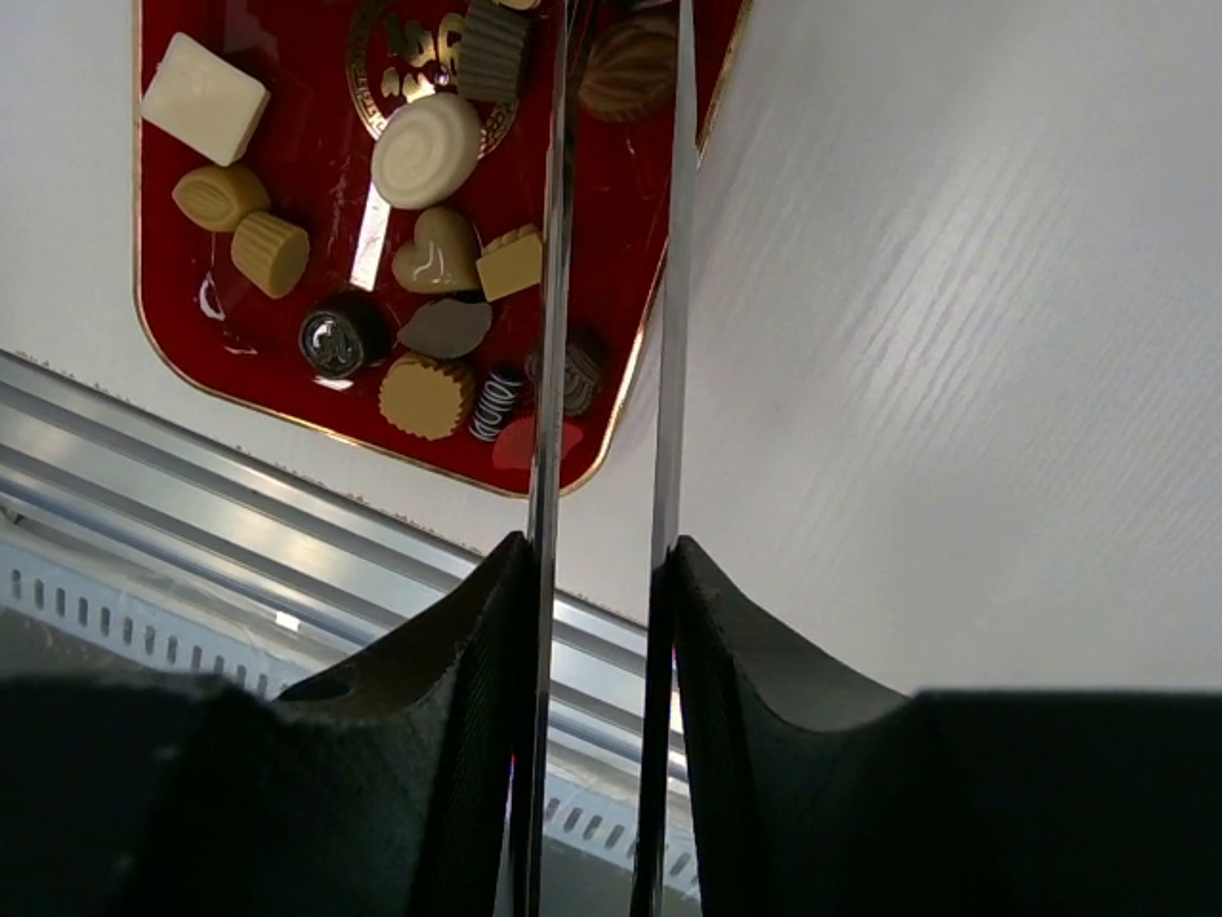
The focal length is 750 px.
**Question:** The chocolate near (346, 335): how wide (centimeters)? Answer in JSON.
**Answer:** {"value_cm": 2.9}

